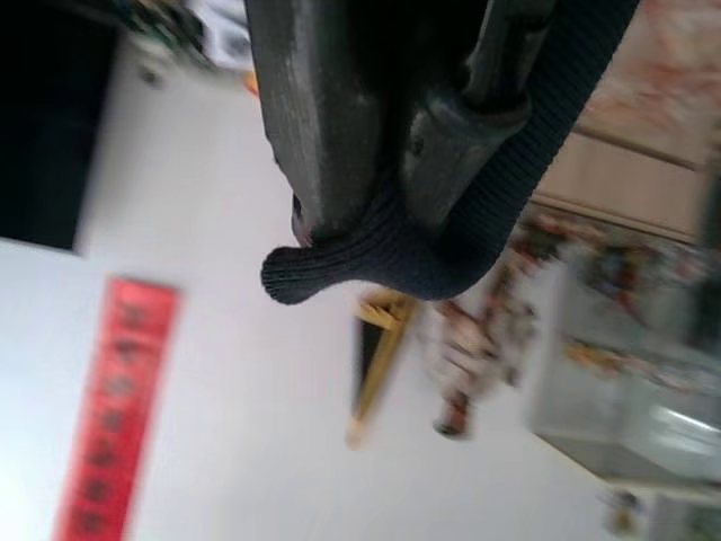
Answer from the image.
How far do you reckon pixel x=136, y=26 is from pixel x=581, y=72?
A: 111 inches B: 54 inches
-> B
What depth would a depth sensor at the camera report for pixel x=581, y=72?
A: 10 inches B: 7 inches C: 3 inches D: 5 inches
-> C
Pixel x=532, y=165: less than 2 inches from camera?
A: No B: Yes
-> A
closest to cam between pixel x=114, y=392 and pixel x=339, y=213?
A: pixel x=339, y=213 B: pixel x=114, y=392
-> A
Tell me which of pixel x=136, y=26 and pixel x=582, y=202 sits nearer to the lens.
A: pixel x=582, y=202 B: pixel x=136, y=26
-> A
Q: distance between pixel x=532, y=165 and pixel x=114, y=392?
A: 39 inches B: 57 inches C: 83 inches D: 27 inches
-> B
